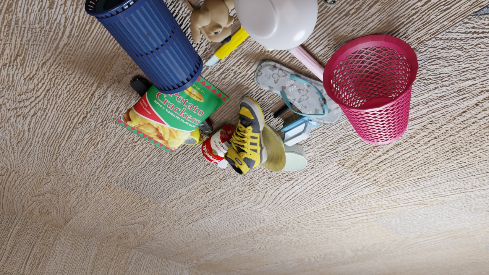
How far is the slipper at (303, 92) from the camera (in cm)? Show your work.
Opposite edges: (257, 63), (341, 117)
True span across the view ≈ 24.7 cm
Span in pixels = √((341 − 257)² + (117 − 63)²) = 100 px
Focal length ≈ 350 px
Depth = focal length × true span / span in pixels = 350 × 24.7 / 100 = 86.5 cm
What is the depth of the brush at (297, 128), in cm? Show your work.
Opposite edges: (307, 117), (284, 143)
True span across the view ≈ 9.9 cm
Span in pixels = √((307 − 284)² + (143 − 117)²) = 35 px
Depth = focal length × true span / span in pixels = 350 × 9.9 / 35 = 99.0 cm
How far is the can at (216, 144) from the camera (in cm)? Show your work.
Opposite edges: (229, 124), (211, 162)
True span across the view ≈ 13.3 cm
Span in pixels = √((229 − 211)² + (162 − 124)²) = 42 px
Depth = focal length × true span / span in pixels = 350 × 13.3 / 42 = 110.8 cm
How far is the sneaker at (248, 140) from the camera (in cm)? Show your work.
Opposite edges: (258, 104), (238, 173)
True span across the view ≈ 20.4 cm
Span in pixels = √((258 − 238)² + (173 − 104)²) = 72 px
Depth = focal length × true span / span in pixels = 350 × 20.4 / 72 = 99.2 cm
